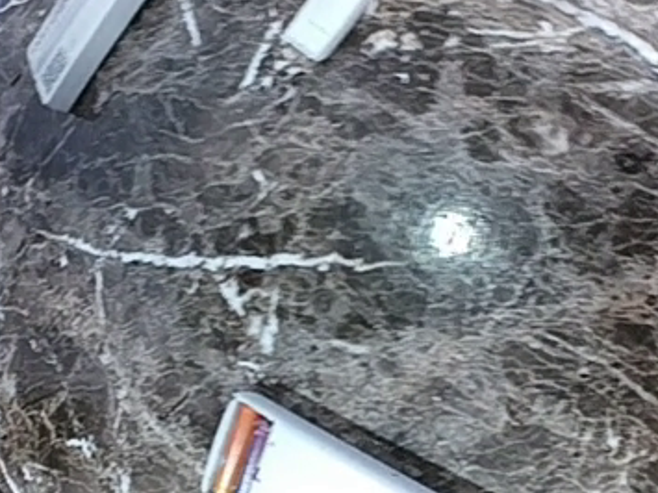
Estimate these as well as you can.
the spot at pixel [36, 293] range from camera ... 39.0 cm
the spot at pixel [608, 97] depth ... 20.3 cm
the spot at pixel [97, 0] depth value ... 38.0 cm
